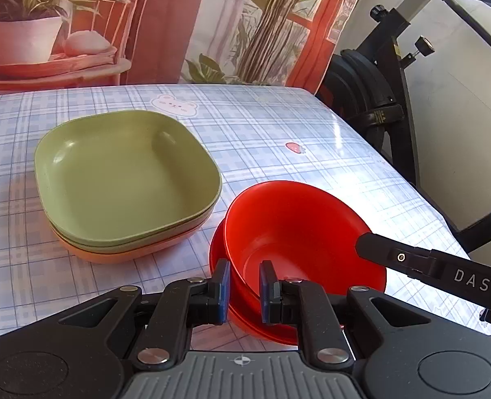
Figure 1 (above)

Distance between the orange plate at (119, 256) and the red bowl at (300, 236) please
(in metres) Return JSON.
{"estimate_m": 0.132}
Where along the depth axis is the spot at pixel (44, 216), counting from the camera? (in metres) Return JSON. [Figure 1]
{"estimate_m": 0.217}
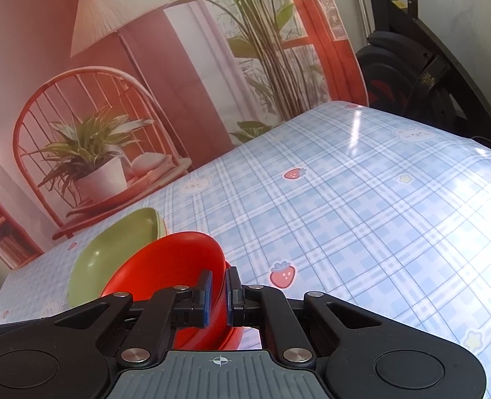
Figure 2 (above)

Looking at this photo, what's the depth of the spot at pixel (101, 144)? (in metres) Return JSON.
{"estimate_m": 0.576}
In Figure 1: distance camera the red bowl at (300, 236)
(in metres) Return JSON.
{"estimate_m": 0.227}
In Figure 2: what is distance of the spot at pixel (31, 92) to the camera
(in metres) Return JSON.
{"estimate_m": 0.457}
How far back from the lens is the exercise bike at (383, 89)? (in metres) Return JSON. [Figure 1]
{"estimate_m": 0.728}
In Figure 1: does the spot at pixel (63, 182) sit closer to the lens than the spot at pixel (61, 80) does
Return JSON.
{"estimate": true}
